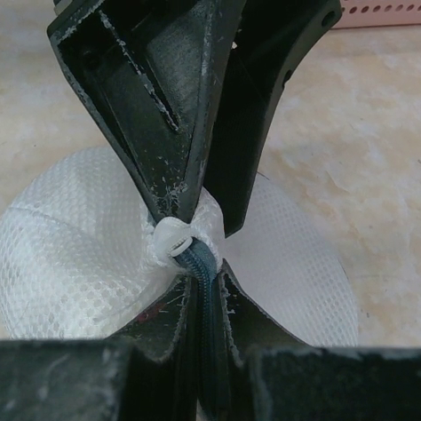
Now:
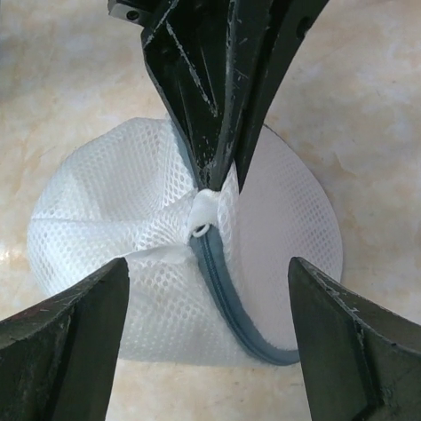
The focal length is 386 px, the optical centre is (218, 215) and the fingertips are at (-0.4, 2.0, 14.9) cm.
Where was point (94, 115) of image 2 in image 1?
[59, 113]
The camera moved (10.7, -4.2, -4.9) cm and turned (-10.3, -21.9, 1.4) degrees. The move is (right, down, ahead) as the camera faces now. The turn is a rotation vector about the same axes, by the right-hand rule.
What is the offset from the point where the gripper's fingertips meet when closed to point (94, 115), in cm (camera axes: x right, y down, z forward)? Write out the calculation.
Match in image 1: (59, 113)
Lens distortion: small
Corrected for the turn = (59, 113) rotated by (10.3, 21.9, -1.4) degrees = (207, 47)
Shift in x = 207 − 94 = 113 px
Pixels from centre = 207 − 218 = -11 px
Depth = (focal length × move right − pixels from centre × move ahead) ÷ shift = (386 × 10.7 − (-11) × (-4.9)) ÷ 113 = (4130.2 − 53.9) ÷ 113 = 4076.3 ÷ 113 = 36.1 cm
Right of the camera = (x − centre x) × depth ÷ focal length = (94 − 218) × 36.1 ÷ 386 = -11.6 cm
Down from the camera = (y − centre y) × depth ÷ focal length = (115 − 215) × 36.1 ÷ 386 = -9.4 cm
From the fingertips = (right, down, depth) − fingertips = (-11.6, -9.4, 36.1) − (-0.4, 2.0, 14.9) = (-11.2, -11.4, 21.2) cm
Between the fingers? no
